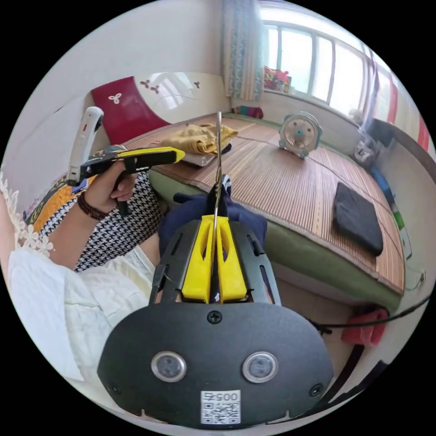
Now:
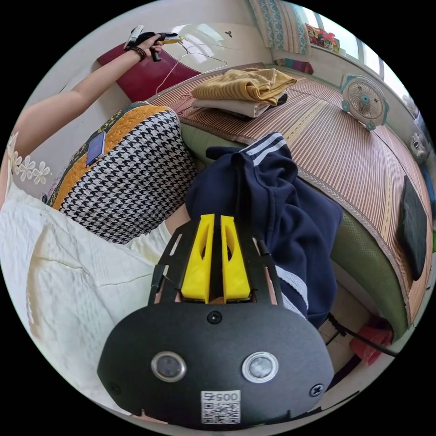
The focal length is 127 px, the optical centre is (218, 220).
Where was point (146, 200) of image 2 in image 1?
[117, 231]
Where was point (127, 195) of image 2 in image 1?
[102, 225]
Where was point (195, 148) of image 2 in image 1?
[159, 190]
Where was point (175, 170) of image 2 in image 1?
[143, 207]
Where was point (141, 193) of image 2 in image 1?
[114, 225]
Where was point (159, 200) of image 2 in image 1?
[128, 233]
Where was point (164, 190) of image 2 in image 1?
[133, 224]
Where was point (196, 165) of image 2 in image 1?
[159, 203]
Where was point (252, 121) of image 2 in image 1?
[201, 169]
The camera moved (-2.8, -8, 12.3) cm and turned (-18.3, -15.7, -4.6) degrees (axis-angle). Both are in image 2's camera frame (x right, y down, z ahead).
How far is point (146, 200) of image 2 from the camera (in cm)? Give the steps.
In image 1: (117, 231)
Lens distortion: too large to triangulate
Estimated depth ~ 53.6 cm
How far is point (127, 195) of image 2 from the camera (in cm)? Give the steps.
In image 1: (102, 225)
Lens distortion: too large to triangulate
Estimated depth ~ 44.4 cm
